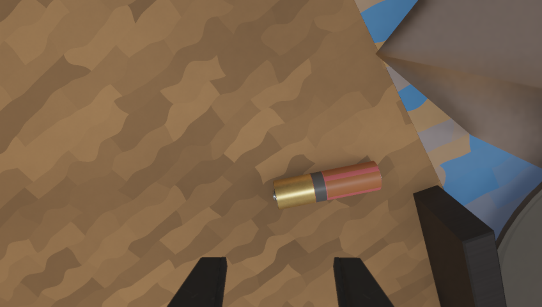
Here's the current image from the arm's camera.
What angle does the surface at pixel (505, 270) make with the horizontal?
0°
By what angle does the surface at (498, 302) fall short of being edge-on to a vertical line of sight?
90°
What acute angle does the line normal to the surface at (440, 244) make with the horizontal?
0°
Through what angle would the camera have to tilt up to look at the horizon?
71°
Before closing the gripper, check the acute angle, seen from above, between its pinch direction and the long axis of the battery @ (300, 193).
10°
